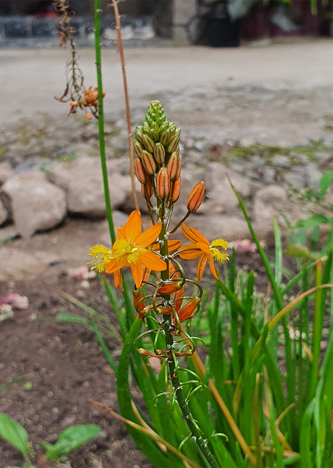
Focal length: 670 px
Which is at less depth: the flower petal located at [132, 226] or the green plant leaf on ground located at [70, 440]?
Answer: the flower petal
how big is the flower petal located at [132, 226] lengthwise
A rough figure will do.
Answer: 1 cm
How long is the unopened bud cluster physically? A rough figure will do.
Answer: 4 cm
